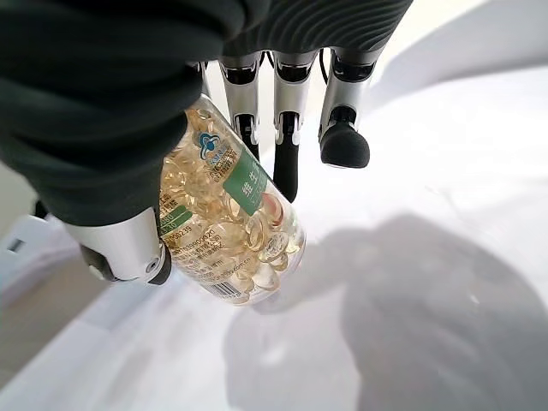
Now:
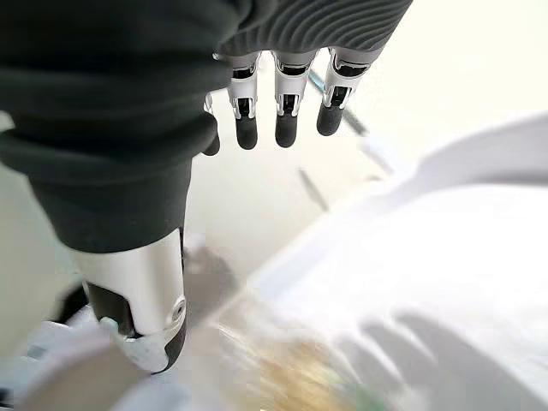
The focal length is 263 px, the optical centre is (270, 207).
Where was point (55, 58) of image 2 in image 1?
on the gripper
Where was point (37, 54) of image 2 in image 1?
on the gripper
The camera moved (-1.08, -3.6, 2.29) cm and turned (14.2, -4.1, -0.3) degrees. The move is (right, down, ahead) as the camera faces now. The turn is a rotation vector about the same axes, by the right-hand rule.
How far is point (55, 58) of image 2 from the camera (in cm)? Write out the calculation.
Same point in image 1: it moves with the camera, so can't triangulate
Depth by eye: about 4.2 cm
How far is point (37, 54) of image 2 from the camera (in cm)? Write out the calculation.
Same point in image 1: it moves with the camera, so can't triangulate
Depth by eye: about 4.2 cm
